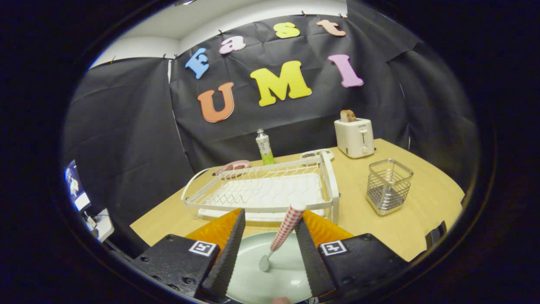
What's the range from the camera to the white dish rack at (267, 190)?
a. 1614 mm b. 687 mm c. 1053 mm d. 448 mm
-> d.
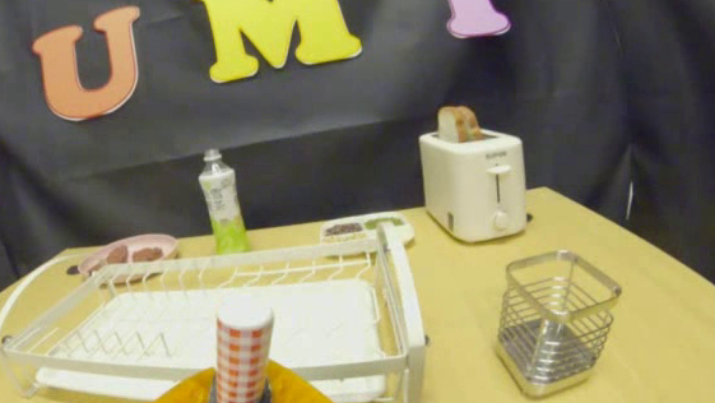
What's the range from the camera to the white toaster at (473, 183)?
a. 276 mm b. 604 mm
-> b.
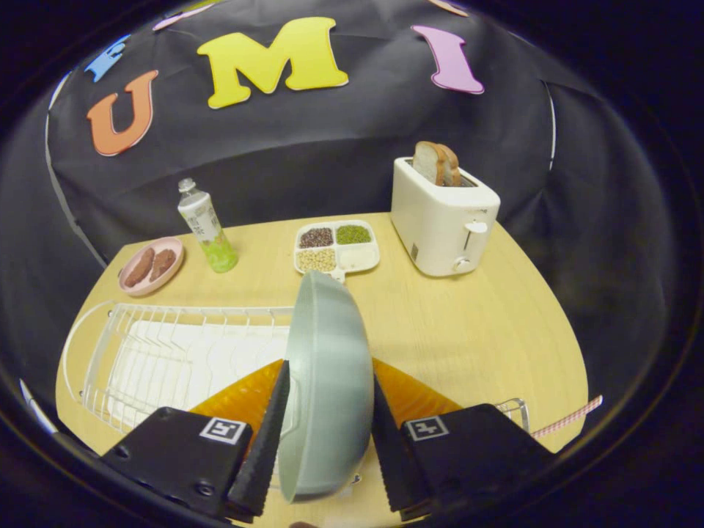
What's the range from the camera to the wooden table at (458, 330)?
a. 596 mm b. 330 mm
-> b.
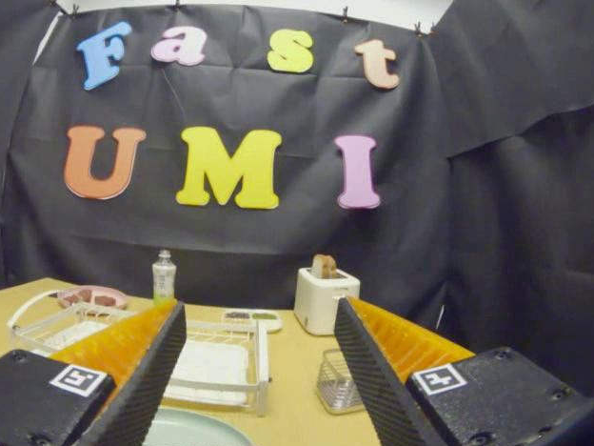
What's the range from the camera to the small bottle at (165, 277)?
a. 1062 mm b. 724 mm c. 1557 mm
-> b.
